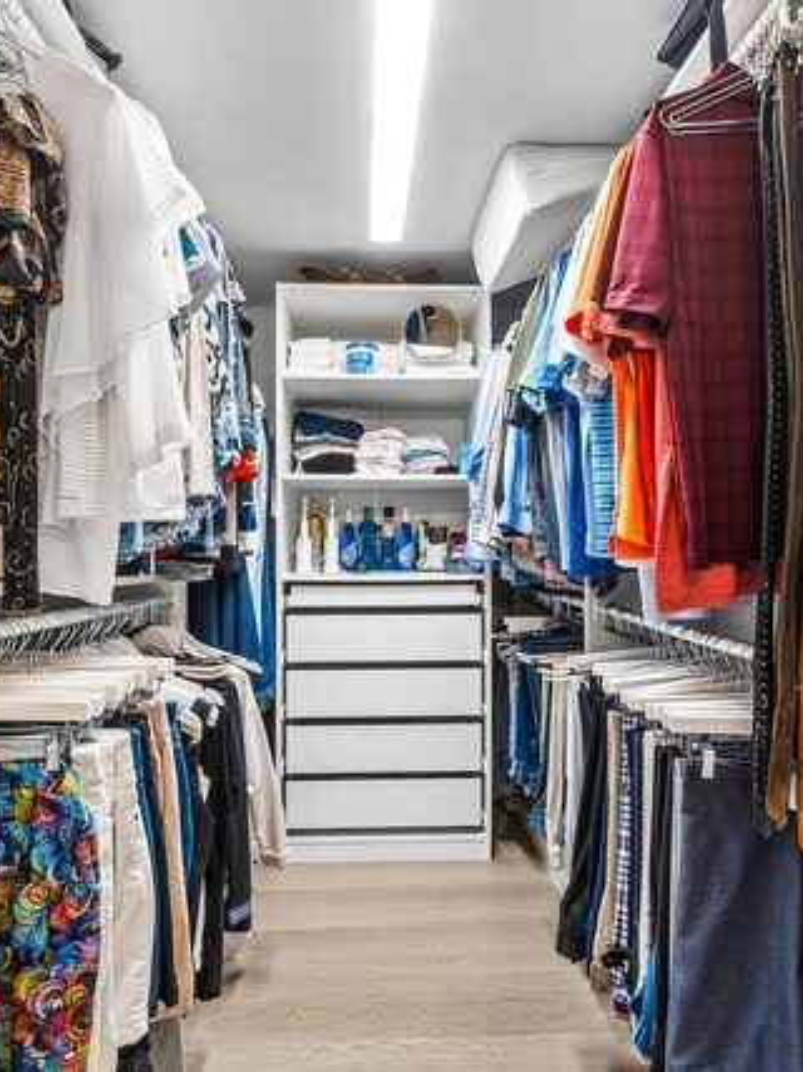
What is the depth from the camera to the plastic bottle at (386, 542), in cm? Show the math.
Edge pixels: (388, 506), (387, 570)
Actual span parallel to the image plane ≈ 24.6 cm
Span in pixels = sqrt((388 - 387)^2 + (570 - 506)^2) = 64 px
Focal length ≈ 900 px
Distance from the camera = focal length * actual span / span in pixels = 900 * 24.6 / 64 = 345.9 cm
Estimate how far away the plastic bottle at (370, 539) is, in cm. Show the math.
Edge pixels: (369, 506), (368, 571)
Actual span parallel to the image plane ≈ 24.9 cm
Span in pixels = sqrt((369 - 368)^2 + (571 - 506)^2) = 65 px
Distance from the camera = focal length * actual span / span in pixels = 900 * 24.9 / 65 = 344.8 cm
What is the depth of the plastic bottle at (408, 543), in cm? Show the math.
Edge pixels: (406, 509), (407, 570)
Actual span parallel to the image plane ≈ 23.3 cm
Span in pixels = sqrt((407 - 406)^2 + (570 - 509)^2) = 61 px
Distance from the camera = focal length * actual span / span in pixels = 900 * 23.3 / 61 = 343.8 cm
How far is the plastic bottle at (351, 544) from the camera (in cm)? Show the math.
Edge pixels: (349, 510), (349, 572)
Actual span parallel to the image plane ≈ 23.7 cm
Span in pixels = 572 - 510 = 62 px
Distance from the camera = focal length * actual span / span in pixels = 900 * 23.7 / 62 = 344.0 cm
